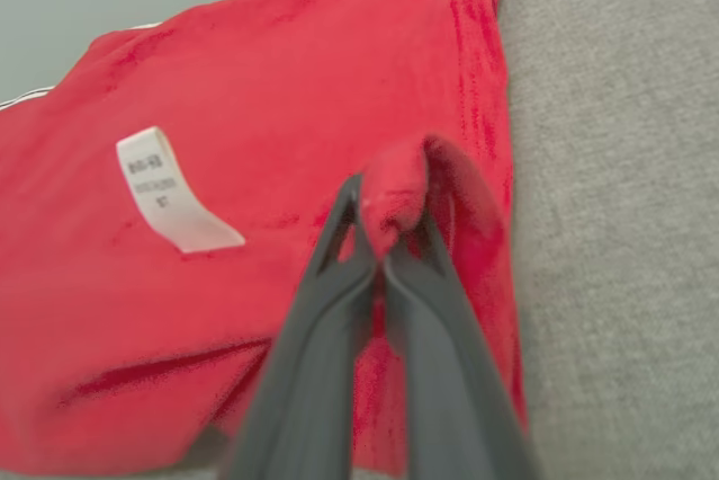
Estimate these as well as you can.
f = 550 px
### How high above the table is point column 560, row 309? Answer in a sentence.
Measured up from the table, point column 560, row 309 is at 0.0 centimetres.

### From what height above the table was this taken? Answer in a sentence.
The camera is 12.6 centimetres above the table.

